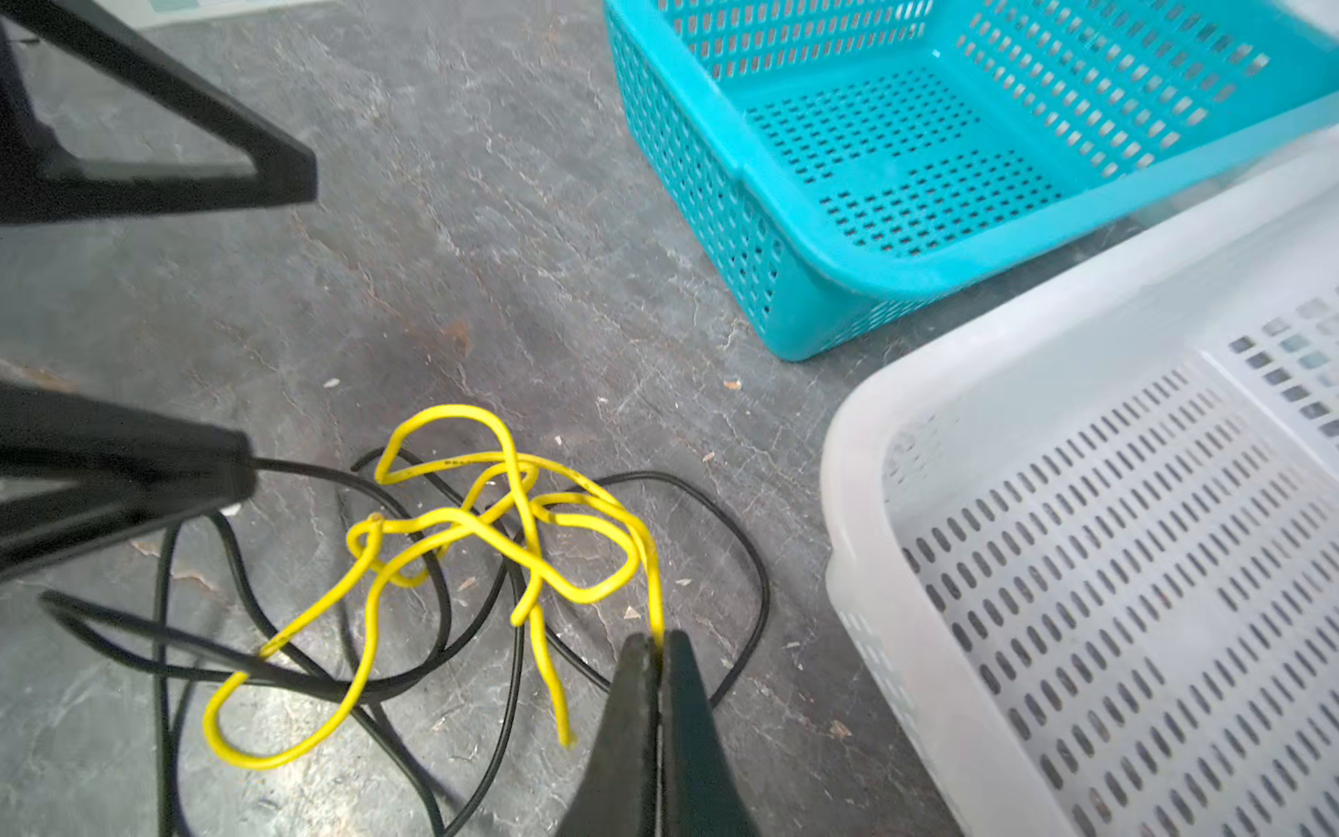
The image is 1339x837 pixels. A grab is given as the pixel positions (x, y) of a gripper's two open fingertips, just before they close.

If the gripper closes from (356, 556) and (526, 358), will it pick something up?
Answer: No

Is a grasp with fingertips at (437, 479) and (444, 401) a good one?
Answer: Yes

